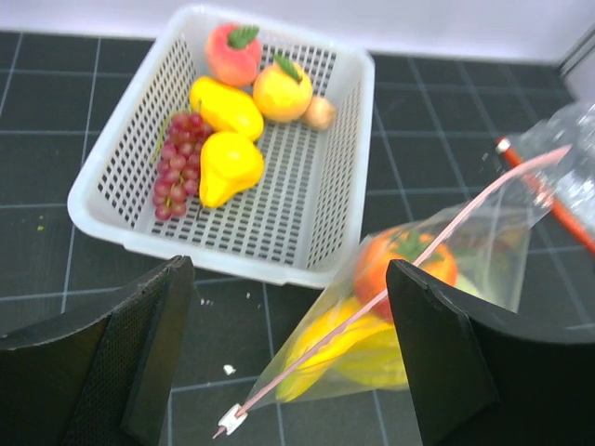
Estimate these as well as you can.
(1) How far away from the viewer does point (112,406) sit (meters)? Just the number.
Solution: 0.087
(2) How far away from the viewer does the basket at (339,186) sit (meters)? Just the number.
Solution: 0.416
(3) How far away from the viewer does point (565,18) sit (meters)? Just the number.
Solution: 0.691
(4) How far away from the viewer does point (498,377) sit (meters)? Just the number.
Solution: 0.071
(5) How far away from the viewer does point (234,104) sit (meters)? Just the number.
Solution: 0.458
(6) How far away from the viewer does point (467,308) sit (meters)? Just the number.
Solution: 0.089
